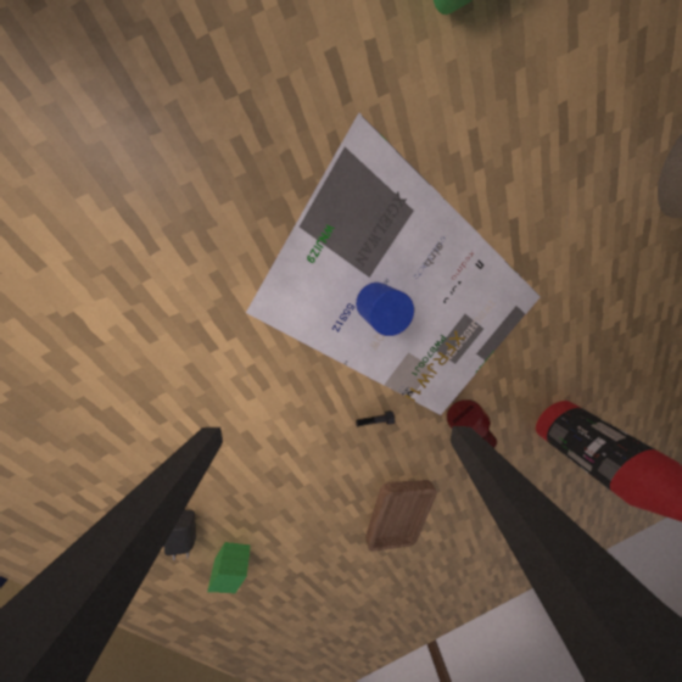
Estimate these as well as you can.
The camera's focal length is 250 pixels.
**Question:** How far is the cube near (x=229, y=568) from the cylinder near (x=385, y=308)? A rough figure will do.
**Answer:** 12 inches.

**Question:** depth of the tray near (x=400, y=514)
A rough figure will do.
**Answer:** 13 inches.

**Question:** Work out how far the bolt near (x=376, y=419) is from the camera's viewpoint. A rough figure will do.
**Answer:** 10 inches.

**Question:** I want the one farther from the camera, the cylinder near (x=385, y=308) or the bottle near (x=614, y=458).
**Answer:** The bottle.

